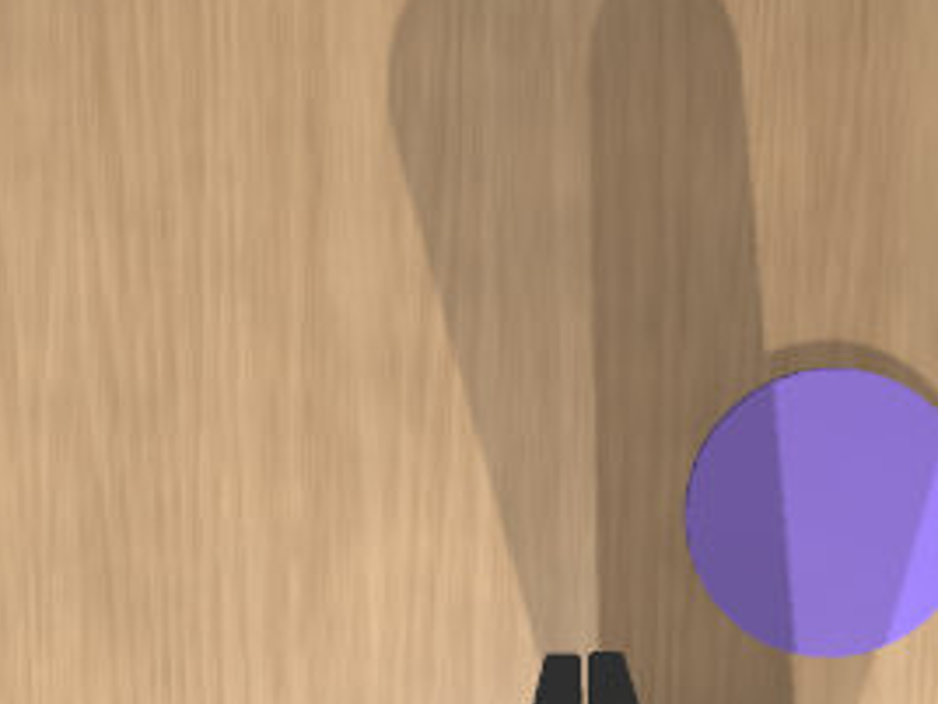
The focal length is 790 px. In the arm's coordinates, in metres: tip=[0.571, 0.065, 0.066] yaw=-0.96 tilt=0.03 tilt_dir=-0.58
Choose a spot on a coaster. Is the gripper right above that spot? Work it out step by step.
Coaster: at (831, 513)
Going straight down, the gripper lands at: (571, 517)
Error right in the image ≈ 0.078 m
Error up in the image ≈ -0.001 m
Image right, in the arm's axes = (cos(yaw), sin(yaw)) = (cos(-0.96), sin(-0.96)) = (0.574, -0.819)
Image up, in the arm's axes = (-sin(yaw), cos(yaw)) = (0.819, 0.574)
Move = error right · image right + error up · image up = 0.078 · (0.574, -0.819) + (-0.001) · (0.819, 0.574) = (0.044, -0.064) m
New position = tip + move = (0.571, 0.065) + (0.044, -0.064) = (0.615, 0.001) m
Length of the move = √(0.044² + (-0.064)²) = 0.078 m
Lined up (within 0.02 m)? 0.078 ≥ 0.02, so no
